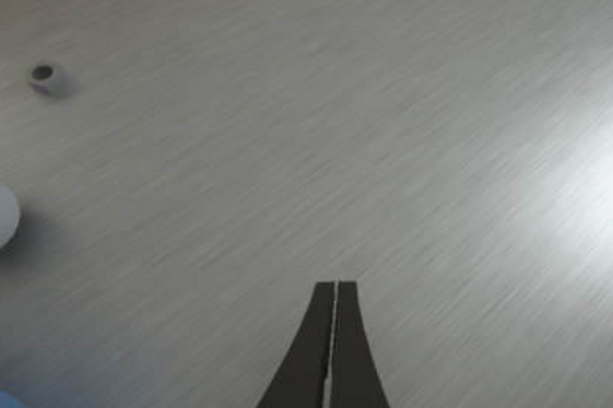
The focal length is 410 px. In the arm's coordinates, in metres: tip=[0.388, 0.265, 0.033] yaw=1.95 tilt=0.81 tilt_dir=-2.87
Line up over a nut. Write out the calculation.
Nut: at (41, 74)
Spot straight below the gripper: (329, 318)
Error right in the picture: about -0.195 m
Error up in the picture: about 0.157 m
Picture right, in the arm's axes = (cos(yaw), sin(yaw)) = (cos(1.95), sin(1.95)) = (-0.370, 0.929)
Picture up, in the arm's axes = (-sin(yaw), cos(yaw)) = (-0.929, -0.370)
Move = error right * picture right + error up * picture up = -0.195 * (-0.370, 0.929) + 0.157 * (-0.929, -0.370) = (-0.074, -0.239) m
New position = tip + move = (0.388, 0.265) + (-0.074, -0.239) = (0.314, 0.026) m
Distance to move = sqrt((-0.074)^2 + (-0.239)^2) = 0.250 m
Lined up to begin with (within 0.02 m)? 0.250 >= 0.02, so no
